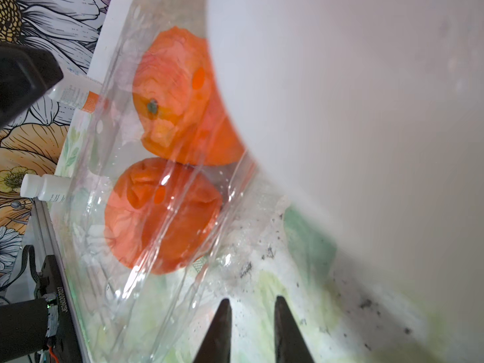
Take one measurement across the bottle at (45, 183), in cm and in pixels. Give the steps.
Physical size ~ 3.4 cm
Edges: (43, 200), (47, 174)
Apparent size = sqrt((47 - 43)**2 + (200 - 174)**2) = 26 px
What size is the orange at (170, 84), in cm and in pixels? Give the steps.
Physical size ~ 8.3 cm
Edges: (155, 39), (199, 164)
Apparent size = sqrt((199 - 155)**2 + (164 - 39)**2) = 133 px
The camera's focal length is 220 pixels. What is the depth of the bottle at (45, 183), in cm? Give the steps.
Depth = focal length * physical size / apparent size = 220 * 3.4 / 26 = 28.8 cm
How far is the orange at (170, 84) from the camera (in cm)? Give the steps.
Depth = focal length * physical size / apparent size = 220 * 8.3 / 133 = 13.7 cm
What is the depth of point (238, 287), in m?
0.146
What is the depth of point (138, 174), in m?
0.140
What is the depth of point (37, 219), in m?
0.458
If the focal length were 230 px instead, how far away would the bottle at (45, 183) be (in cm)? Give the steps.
Depth = focal length * physical size / apparent size = 230 * 3.4 / 26 = 30.1 cm
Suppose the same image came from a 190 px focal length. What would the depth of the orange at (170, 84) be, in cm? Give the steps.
Depth = focal length * physical size / apparent size = 190 * 8.3 / 133 = 11.9 cm
